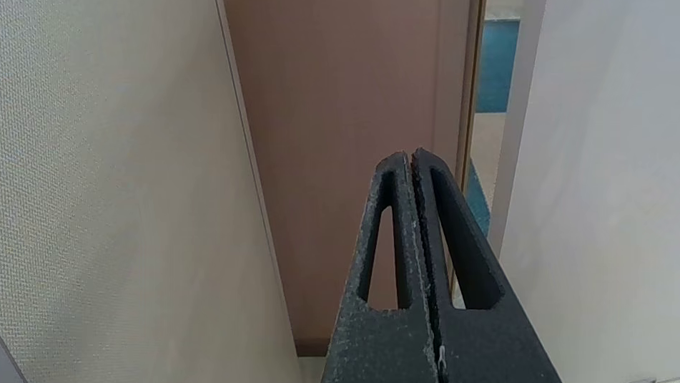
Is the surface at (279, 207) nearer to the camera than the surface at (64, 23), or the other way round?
the surface at (64, 23)
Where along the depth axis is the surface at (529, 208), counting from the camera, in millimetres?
586 mm
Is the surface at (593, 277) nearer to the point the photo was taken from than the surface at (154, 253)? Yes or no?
no
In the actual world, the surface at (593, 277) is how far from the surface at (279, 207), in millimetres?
501 mm
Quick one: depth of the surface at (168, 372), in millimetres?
355 mm
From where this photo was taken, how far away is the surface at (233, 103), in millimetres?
548 mm
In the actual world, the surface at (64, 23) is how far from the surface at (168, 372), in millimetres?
246 mm
